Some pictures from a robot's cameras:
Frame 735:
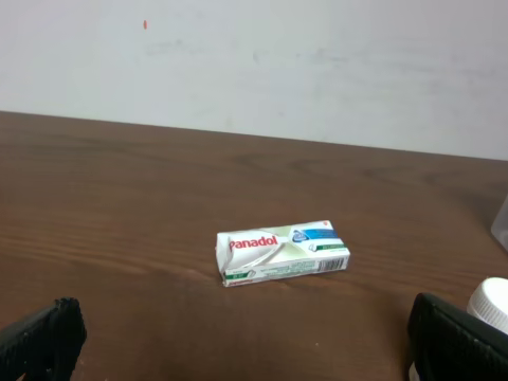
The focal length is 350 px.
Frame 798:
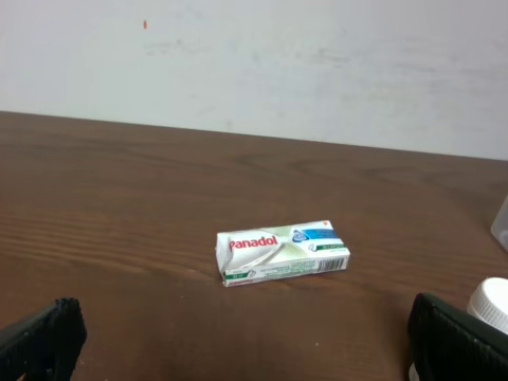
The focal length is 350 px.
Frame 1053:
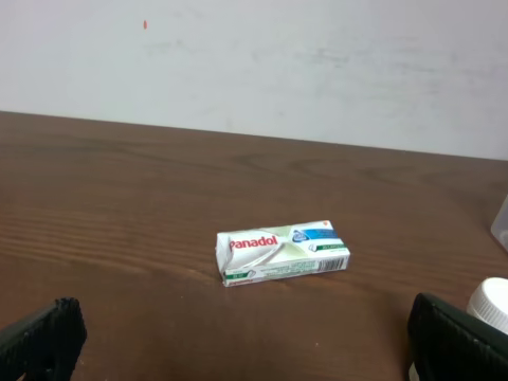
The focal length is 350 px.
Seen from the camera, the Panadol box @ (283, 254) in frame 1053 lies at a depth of 0.316 m.
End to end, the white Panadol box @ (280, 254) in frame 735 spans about 0.125 m.
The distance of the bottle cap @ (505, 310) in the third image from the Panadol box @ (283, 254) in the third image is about 0.172 m.
